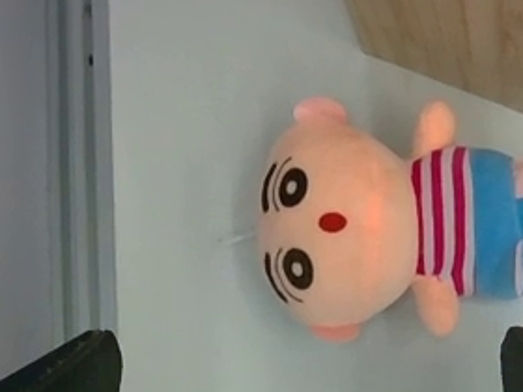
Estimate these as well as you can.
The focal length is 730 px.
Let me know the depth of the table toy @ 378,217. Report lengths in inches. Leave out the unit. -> 15.3
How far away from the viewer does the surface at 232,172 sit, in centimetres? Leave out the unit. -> 51.5
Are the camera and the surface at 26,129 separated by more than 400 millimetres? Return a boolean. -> True
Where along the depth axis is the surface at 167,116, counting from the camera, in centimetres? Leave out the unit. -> 53.9
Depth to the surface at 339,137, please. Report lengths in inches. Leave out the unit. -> 16.2
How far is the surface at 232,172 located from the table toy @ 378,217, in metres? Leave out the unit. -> 0.153
